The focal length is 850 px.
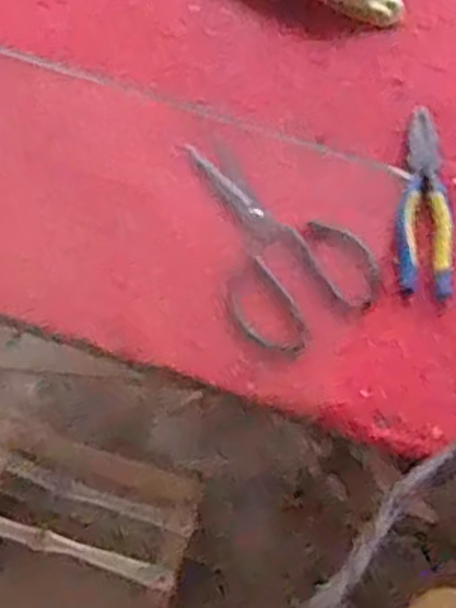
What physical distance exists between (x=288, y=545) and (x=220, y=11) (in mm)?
851

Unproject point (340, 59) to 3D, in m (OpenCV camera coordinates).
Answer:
(0.115, -0.249, 0.847)

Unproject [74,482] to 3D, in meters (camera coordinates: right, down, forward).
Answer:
(-0.251, 0.292, 1.447)

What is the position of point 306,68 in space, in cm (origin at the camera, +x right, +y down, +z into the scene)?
(7.9, -23.8, 84.2)

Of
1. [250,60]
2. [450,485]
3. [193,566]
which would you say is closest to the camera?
[450,485]

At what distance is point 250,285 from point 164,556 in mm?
789

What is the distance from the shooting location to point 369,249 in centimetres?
77.2

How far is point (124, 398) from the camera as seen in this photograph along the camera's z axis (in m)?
1.435

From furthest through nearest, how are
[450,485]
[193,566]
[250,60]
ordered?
[193,566] → [250,60] → [450,485]

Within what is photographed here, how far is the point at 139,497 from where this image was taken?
4.708 ft

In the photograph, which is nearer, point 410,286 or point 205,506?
point 410,286

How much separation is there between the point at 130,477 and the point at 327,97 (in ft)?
2.697

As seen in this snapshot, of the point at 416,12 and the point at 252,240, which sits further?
the point at 416,12

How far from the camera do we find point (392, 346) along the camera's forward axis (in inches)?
29.52

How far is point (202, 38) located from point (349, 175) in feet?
0.717

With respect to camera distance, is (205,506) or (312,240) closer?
(312,240)

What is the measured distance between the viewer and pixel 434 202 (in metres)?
0.785

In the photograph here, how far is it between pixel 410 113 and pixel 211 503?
805mm

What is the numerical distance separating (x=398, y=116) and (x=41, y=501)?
93.1 cm

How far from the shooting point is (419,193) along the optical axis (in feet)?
2.573

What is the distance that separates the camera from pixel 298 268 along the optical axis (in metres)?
0.773

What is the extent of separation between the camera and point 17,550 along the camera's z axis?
1440 mm

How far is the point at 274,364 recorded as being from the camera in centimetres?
74.7
